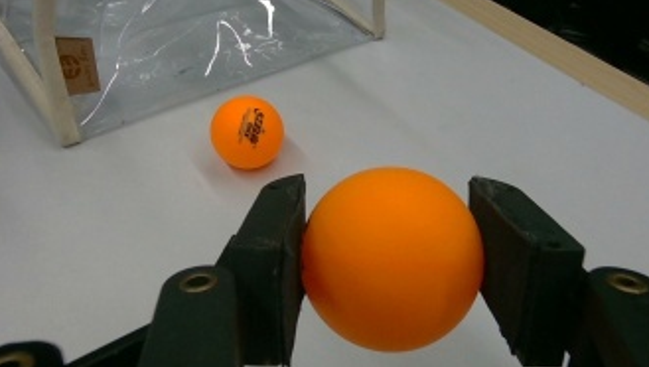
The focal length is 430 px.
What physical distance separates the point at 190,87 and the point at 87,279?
0.148 m

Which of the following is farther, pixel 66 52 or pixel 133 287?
pixel 66 52

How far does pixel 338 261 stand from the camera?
0.077m

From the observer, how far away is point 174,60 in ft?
1.050

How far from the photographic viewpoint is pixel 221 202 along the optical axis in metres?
0.234

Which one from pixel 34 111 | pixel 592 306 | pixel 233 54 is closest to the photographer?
pixel 592 306

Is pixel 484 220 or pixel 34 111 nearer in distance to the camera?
pixel 484 220

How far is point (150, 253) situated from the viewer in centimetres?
21.0

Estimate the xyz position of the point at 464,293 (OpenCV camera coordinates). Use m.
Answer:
(0.026, 0.020, 0.077)

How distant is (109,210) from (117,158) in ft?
0.125

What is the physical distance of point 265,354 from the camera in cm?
7.2

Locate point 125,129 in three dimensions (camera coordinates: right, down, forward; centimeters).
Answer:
(-12.1, -3.3, 26.8)

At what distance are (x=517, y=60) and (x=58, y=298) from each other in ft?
1.169

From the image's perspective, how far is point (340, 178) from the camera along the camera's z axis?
250 millimetres

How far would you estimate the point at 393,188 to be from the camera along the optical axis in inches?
3.20

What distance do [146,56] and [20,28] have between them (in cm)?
9.5

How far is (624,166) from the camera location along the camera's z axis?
0.886 feet

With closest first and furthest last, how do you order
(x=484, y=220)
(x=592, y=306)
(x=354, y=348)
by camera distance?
1. (x=592, y=306)
2. (x=484, y=220)
3. (x=354, y=348)

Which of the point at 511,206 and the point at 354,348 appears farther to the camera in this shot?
the point at 354,348

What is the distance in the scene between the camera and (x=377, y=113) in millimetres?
292

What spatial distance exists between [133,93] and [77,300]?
149 mm

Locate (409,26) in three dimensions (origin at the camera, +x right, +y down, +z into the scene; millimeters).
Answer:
(76, -140, 379)
